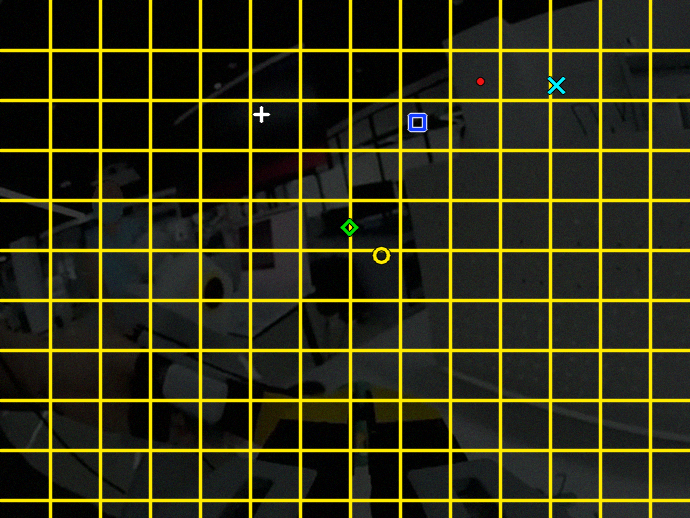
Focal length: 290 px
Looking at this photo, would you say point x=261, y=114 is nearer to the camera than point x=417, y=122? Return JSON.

{"result": true}

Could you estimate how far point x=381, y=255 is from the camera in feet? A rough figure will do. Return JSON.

{"result_ft": 8}

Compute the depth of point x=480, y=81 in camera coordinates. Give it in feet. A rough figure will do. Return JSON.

{"result_ft": 7}

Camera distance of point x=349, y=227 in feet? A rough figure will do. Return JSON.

{"result_ft": 10}

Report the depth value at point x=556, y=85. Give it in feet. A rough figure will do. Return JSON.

{"result_ft": 6}

